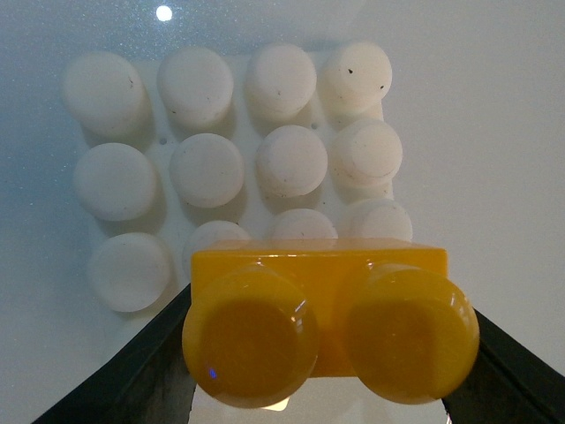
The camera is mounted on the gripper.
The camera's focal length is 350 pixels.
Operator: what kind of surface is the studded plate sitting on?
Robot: a smooth, plain pale grey surface
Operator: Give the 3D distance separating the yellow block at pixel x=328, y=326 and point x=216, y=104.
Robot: A straight line from the yellow block at pixel x=328, y=326 to point x=216, y=104 would be 3.4 inches long.
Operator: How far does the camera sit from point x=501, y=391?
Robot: Point x=501, y=391 sits 2.6 inches from the camera.
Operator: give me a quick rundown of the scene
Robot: A gripper with dark fingers is holding a shiny yellow-orange studded block near the camera. Behind it is a white plate covered in rows of round studs, resting on a plain pale surface.
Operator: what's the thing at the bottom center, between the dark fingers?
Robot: a glossy yellow-orange toy block with round studs
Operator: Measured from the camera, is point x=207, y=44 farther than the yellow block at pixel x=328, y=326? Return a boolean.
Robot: true
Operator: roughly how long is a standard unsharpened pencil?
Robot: A standard unsharpened pencil is about 19 cm long.
